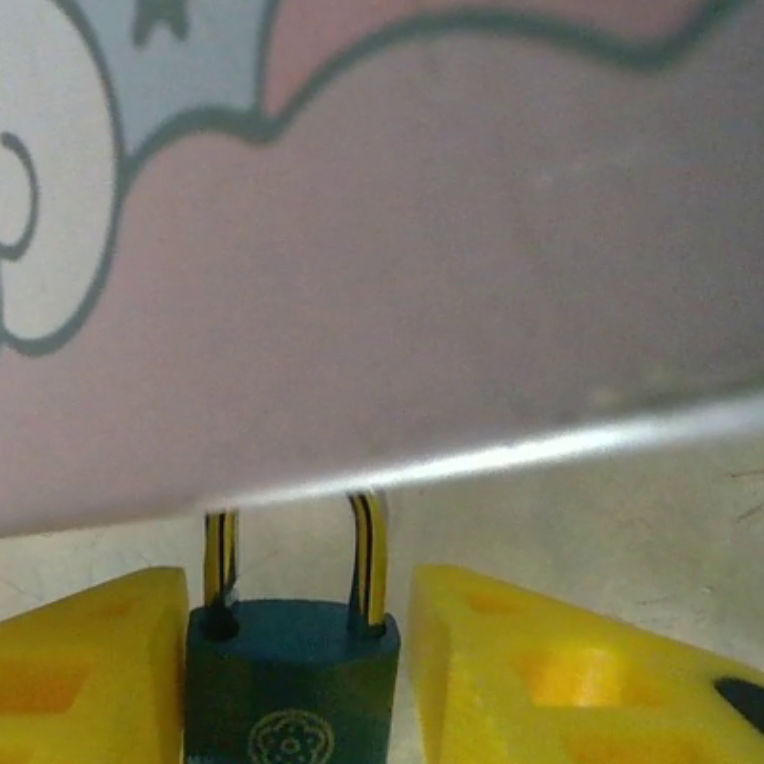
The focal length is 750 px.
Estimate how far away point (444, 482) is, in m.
0.118
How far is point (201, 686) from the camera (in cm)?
8.5
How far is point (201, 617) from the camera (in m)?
0.086
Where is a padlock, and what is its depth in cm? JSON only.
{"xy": [287, 679], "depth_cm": 8.1}
